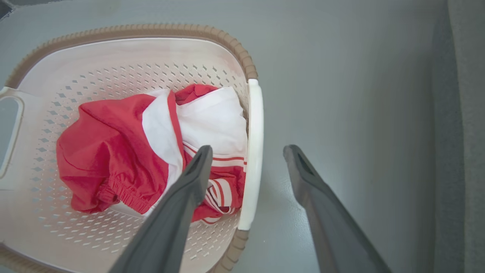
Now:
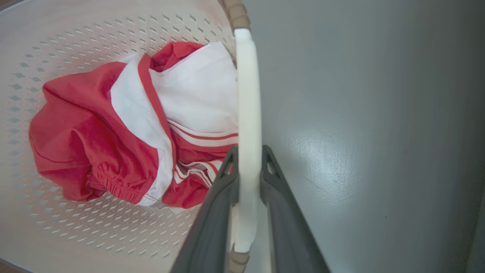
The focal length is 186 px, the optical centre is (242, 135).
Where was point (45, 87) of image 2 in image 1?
[81, 107]
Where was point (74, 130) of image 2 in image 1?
[105, 142]
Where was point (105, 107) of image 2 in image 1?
[135, 127]
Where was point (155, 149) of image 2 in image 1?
[167, 166]
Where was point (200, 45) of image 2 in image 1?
[215, 88]
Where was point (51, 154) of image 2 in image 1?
[77, 162]
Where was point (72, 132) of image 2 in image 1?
[103, 144]
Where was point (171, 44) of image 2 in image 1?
[193, 85]
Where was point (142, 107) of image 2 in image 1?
[165, 129]
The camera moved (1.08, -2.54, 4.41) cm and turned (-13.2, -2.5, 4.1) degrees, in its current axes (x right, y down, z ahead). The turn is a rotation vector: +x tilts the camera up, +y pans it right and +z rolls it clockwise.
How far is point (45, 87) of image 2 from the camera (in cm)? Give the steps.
Same point in image 1: (81, 107)
Lens distortion: too large to triangulate
Depth by eye ~ 19.3 cm
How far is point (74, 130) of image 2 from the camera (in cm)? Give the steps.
Same point in image 1: (105, 142)
Lens distortion: too large to triangulate
Depth by eye ~ 17.9 cm
